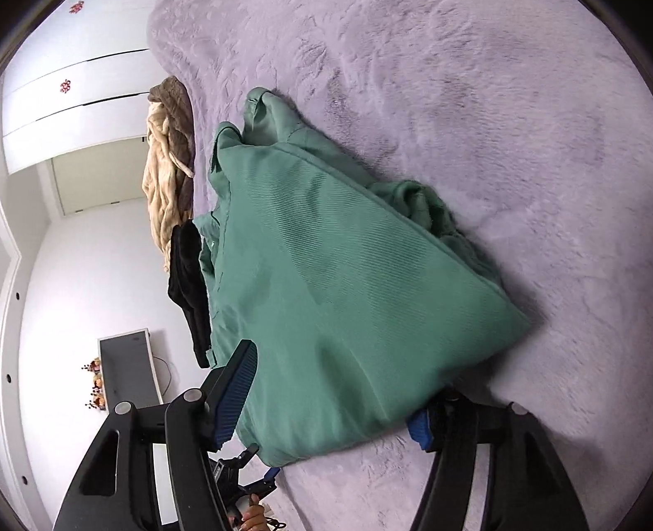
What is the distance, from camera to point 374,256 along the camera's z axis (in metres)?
0.083

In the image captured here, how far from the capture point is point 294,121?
13.9 cm

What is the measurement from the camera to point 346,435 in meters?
0.122

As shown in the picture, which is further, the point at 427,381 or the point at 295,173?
the point at 295,173

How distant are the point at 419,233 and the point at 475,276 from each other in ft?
0.069

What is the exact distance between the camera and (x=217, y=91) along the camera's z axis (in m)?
0.332

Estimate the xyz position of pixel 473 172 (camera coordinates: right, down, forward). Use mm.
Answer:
(46, -30, 67)

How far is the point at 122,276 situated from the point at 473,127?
91.79 inches

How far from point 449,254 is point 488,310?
0.019 m

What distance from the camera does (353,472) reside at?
0.493 ft

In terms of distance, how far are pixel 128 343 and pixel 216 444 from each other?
6.028 ft

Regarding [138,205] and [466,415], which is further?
[138,205]

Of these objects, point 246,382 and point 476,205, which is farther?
point 246,382

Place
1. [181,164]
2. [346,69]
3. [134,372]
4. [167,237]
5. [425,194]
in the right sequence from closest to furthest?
[425,194], [346,69], [181,164], [167,237], [134,372]

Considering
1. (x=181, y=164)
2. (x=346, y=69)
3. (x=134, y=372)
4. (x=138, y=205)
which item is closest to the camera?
(x=346, y=69)

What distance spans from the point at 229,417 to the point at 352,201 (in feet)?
0.290

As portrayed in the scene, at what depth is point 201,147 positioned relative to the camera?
45.7 cm

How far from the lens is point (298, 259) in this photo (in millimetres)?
112

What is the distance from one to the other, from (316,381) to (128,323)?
1.935 meters

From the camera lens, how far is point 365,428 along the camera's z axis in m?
0.112

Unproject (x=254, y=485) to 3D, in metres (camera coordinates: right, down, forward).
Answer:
(-0.126, 0.381, 0.306)

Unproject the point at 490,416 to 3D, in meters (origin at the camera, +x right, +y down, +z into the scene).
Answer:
(0.056, 0.050, 0.061)

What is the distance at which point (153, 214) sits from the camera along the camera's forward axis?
64.2cm
